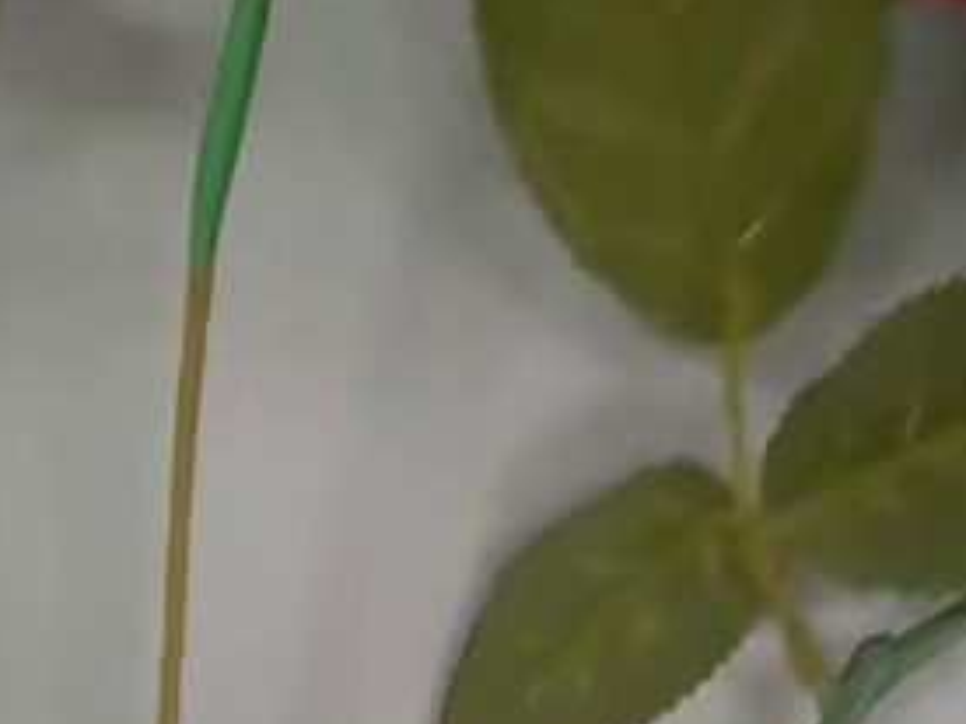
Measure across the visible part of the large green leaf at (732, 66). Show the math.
Real span ≈ 4.3 cm
Opposite edges: (488, 66), (883, 66)
Apparent span = 883 - 488 = 395 px
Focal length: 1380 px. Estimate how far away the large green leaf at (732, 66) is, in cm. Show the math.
Distance from the camera = focal length * real span / apparent span = 1380 * 4.3 / 395 = 15.0 cm
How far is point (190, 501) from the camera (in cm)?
19.8
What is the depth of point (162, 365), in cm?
19.4
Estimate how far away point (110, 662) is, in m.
0.206
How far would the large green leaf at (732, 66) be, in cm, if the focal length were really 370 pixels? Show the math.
Distance from the camera = focal length * real span / apparent span = 370 * 4.3 / 395 = 4.0 cm
